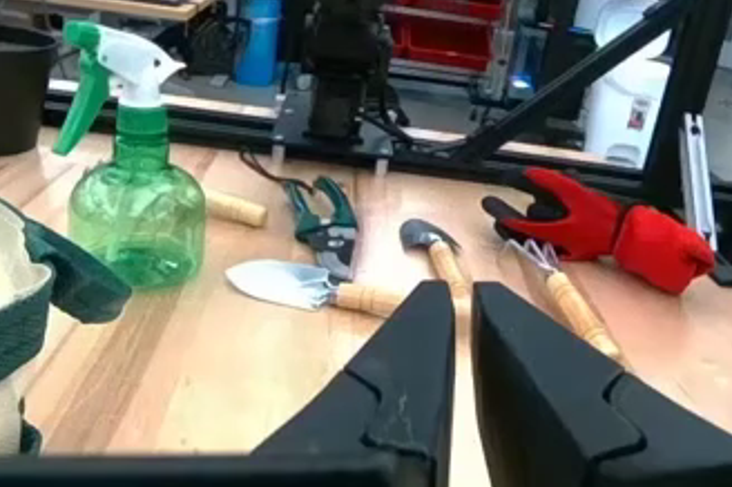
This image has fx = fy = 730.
Toward which side of the frame must the wooden tool handle near (355, 298) be moved to get to the green spray bottle near (137, 199)? Say left or right.
=> left
Which vertical direction in the image is the green spray bottle near (137, 199) from the wooden tool handle near (355, 298)? Answer up or down.
=> up
